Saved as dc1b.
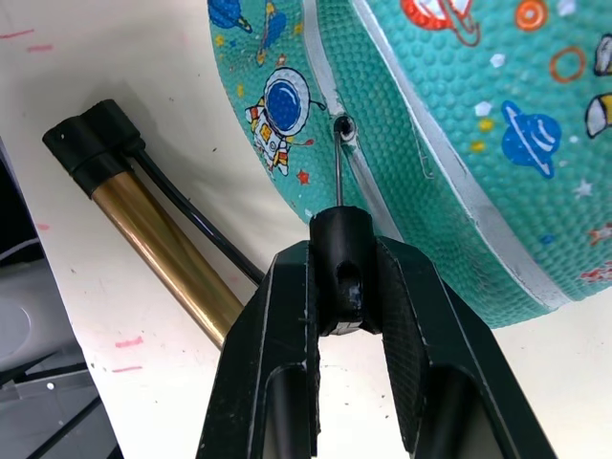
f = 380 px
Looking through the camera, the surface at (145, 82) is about 8.8 in away.
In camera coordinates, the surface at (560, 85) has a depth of 2.8 in.
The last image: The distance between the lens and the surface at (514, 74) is 2.8 in.
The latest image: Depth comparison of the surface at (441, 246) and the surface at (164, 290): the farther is the surface at (164, 290).
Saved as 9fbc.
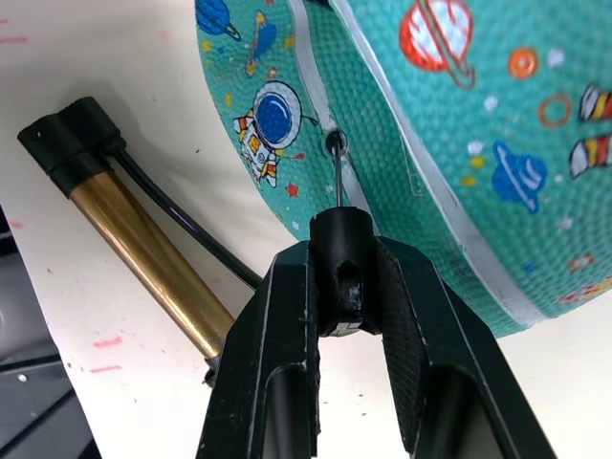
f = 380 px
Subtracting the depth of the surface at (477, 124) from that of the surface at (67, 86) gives 5.6 in.
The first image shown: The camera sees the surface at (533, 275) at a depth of 3.6 in.
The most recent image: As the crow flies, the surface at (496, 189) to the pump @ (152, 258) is 7.3 in.
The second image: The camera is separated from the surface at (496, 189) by 3.2 in.
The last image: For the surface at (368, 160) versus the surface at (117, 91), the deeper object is the surface at (117, 91).
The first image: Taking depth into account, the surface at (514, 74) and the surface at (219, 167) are 7.3 in apart.
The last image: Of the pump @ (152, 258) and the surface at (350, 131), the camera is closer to the surface at (350, 131).
